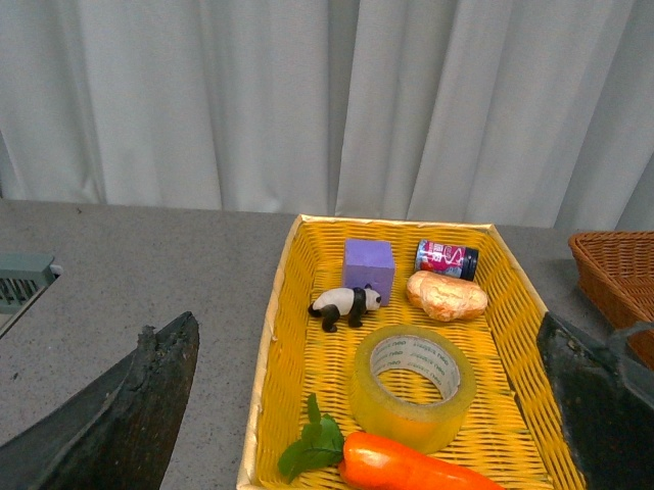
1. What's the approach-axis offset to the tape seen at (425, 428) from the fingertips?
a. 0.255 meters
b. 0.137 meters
b.
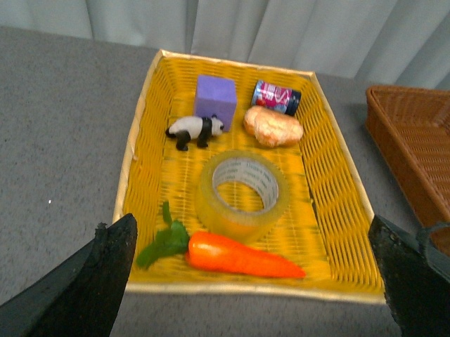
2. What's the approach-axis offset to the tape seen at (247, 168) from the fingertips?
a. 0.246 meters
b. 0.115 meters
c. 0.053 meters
a.
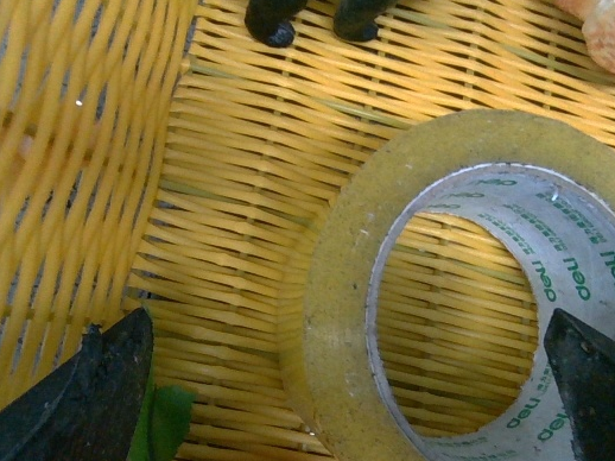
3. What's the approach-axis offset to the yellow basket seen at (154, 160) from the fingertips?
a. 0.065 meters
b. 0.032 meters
a.
